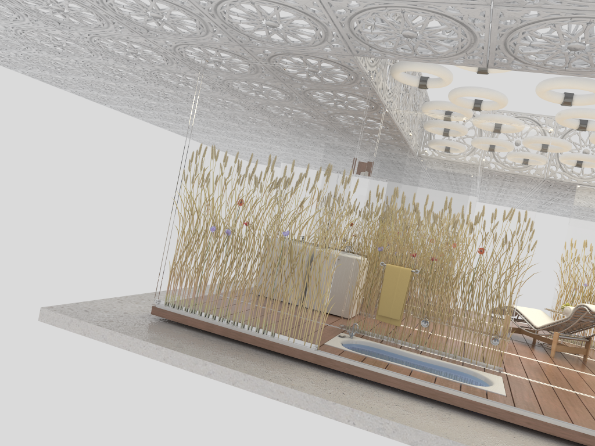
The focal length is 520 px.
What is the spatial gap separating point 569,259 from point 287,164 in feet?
19.7

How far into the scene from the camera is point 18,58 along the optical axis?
841 centimetres

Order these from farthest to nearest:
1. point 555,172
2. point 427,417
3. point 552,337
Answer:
point 555,172
point 552,337
point 427,417

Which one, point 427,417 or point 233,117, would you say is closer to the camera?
point 427,417

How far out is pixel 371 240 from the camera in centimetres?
590

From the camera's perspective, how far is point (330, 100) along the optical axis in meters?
4.83

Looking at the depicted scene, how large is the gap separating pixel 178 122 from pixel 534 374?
9.56 meters

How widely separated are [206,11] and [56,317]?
3.16 meters

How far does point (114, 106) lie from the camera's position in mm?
11885

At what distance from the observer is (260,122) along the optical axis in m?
5.06

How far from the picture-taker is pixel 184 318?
5.24 metres

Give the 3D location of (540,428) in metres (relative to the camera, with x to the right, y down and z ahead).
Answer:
(1.96, 1.65, 4.15)

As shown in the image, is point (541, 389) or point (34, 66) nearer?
point (541, 389)

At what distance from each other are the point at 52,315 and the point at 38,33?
12.4 ft

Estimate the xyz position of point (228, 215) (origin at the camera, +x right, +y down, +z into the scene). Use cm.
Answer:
(-68, -8, 511)

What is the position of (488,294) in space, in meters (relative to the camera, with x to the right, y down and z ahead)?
(2.03, 0.76, 5.47)

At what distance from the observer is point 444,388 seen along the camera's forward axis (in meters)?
4.40

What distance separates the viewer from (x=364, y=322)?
5881 mm

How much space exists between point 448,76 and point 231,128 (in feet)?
8.14

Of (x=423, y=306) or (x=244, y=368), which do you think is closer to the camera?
(x=244, y=368)

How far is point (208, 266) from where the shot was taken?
516cm

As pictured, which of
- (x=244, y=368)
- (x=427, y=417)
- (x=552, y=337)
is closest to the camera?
(x=427, y=417)

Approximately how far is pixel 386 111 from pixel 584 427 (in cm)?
366
